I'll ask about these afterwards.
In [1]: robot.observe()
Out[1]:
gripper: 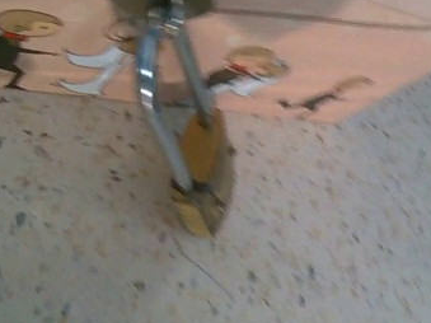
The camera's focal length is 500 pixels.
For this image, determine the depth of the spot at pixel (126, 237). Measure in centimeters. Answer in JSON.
{"value_cm": 14.0}
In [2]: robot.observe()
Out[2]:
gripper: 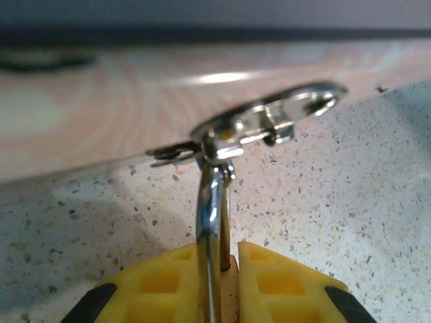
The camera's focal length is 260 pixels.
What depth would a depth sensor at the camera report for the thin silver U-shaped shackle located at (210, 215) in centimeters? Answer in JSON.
{"value_cm": 6.2}
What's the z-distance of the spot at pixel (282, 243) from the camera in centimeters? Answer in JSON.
{"value_cm": 12.5}
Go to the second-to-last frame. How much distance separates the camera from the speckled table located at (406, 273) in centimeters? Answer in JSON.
{"value_cm": 20.3}
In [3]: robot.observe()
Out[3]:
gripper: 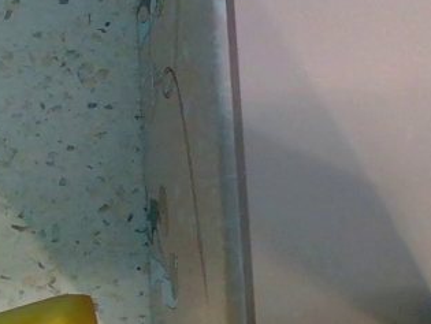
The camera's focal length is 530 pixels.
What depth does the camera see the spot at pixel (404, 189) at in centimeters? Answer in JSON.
{"value_cm": 9.4}
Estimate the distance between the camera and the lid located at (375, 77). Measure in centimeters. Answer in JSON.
{"value_cm": 9.4}
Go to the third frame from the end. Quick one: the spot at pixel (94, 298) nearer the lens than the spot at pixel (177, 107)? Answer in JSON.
{"value": true}
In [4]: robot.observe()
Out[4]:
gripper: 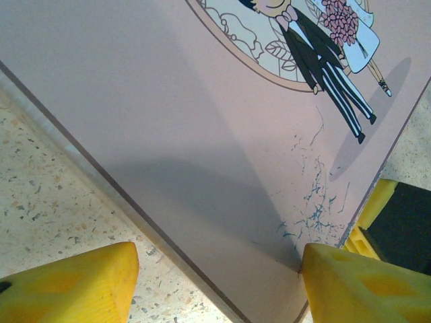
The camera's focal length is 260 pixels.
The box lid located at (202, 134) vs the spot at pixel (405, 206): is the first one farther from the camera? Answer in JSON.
{"value": false}
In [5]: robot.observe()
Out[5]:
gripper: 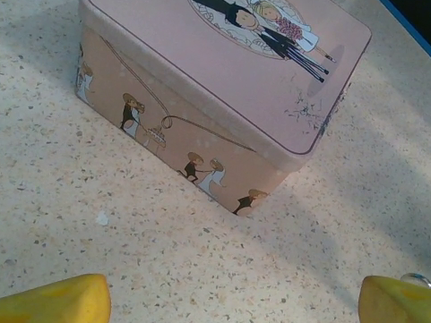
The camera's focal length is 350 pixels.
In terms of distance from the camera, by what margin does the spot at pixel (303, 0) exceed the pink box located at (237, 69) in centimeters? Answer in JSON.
{"value_cm": 10.4}
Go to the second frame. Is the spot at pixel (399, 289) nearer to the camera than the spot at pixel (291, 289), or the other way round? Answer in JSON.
{"value": "spot at pixel (291, 289)"}
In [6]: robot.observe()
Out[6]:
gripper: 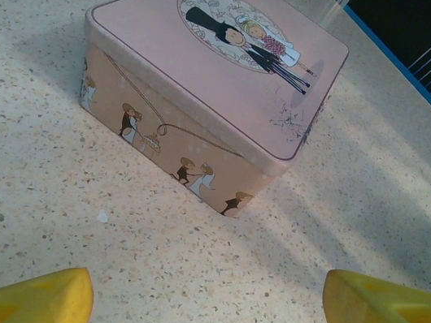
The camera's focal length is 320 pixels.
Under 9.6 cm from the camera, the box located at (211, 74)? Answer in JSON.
{"value": false}
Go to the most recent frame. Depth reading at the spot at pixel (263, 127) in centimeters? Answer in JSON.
{"value_cm": 22.3}
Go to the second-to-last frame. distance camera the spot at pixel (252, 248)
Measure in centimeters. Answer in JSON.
{"value_cm": 26.1}
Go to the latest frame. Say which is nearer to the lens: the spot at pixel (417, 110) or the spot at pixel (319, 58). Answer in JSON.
{"value": "spot at pixel (319, 58)"}
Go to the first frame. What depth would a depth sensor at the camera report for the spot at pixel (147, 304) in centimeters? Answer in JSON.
{"value_cm": 13.7}
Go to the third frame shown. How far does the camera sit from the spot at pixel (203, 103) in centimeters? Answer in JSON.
{"value_cm": 9.6}
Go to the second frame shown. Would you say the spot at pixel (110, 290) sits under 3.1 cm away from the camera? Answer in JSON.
{"value": false}
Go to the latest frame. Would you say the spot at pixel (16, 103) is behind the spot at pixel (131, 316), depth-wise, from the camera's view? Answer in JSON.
{"value": true}
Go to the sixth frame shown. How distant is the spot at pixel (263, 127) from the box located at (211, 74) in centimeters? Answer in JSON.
{"value_cm": 5.5}
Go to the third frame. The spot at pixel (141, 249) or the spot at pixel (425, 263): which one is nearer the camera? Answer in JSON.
{"value": "spot at pixel (425, 263)"}
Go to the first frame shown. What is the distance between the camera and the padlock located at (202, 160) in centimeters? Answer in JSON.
{"value_cm": 13.4}
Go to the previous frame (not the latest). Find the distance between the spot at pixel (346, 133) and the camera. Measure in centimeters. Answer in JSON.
{"value_cm": 39.2}
